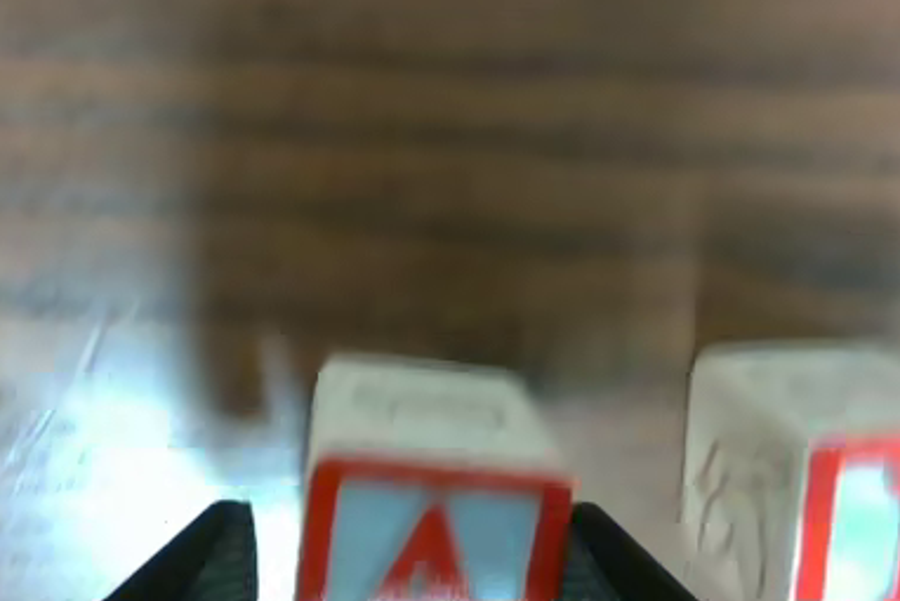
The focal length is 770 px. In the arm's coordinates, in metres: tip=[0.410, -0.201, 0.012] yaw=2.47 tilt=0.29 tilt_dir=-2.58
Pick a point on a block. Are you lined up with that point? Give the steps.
Block: pixel (432, 550)
Spot straight below the gripper: (391, 540)
Gap right in the image ≈ 0.004 m
Gap up in the image ≈ 0.005 m
Image right, in the arm's axes = (cos(yaw), sin(yaw)) = (cos(2.47), sin(2.47)) = (-0.783, 0.622)
Image up, in the arm's axes = (-sin(yaw), cos(yaw)) = (-0.622, -0.783)
Move = gap right × image right + gap up × image up = 0.004 × (-0.783, 0.622) + 0.005 × (-0.622, -0.783) = (-0.006, -0.001) m
New position = tip + move = (0.410, -0.201) + (-0.006, -0.001) = (0.404, -0.202) m
Distance to move = √((-0.006)² + (-0.001)²) = 0.006 m
Lined up (within 0.02 m)? 0.006 < 0.02, so yes
